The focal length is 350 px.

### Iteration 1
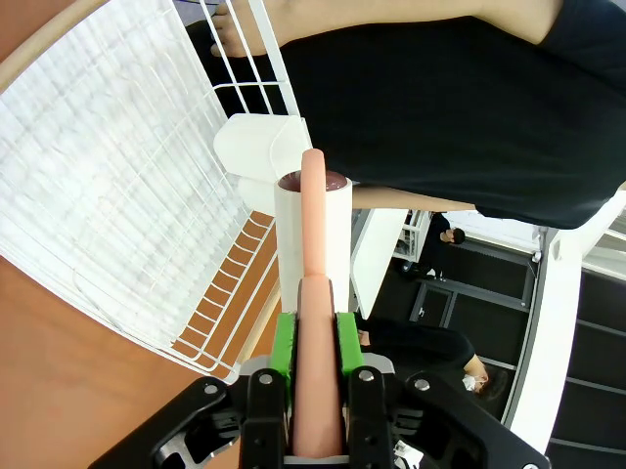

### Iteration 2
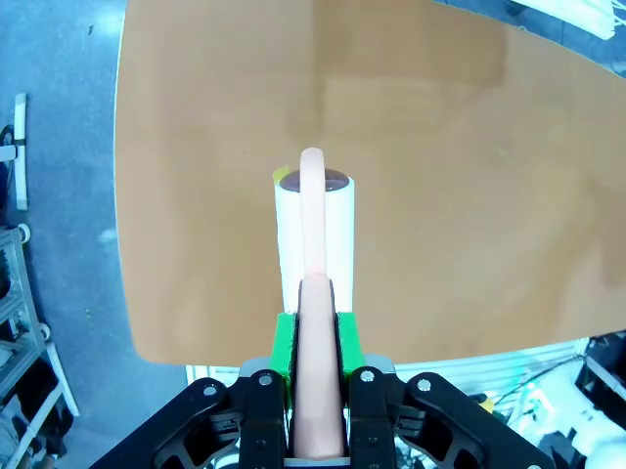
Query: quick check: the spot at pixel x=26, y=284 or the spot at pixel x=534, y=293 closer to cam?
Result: The spot at pixel x=534, y=293 is in front.
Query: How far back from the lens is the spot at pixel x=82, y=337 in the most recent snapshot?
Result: It's about 139.0 centimetres away.
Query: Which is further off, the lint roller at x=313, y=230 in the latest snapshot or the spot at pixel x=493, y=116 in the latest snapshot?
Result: I think the spot at pixel x=493, y=116 in the latest snapshot.
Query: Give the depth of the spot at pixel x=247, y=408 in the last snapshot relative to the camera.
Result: Roughly 9.8 centimetres.
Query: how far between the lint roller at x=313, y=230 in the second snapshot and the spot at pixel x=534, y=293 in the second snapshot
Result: My estimate is 61.2 centimetres.
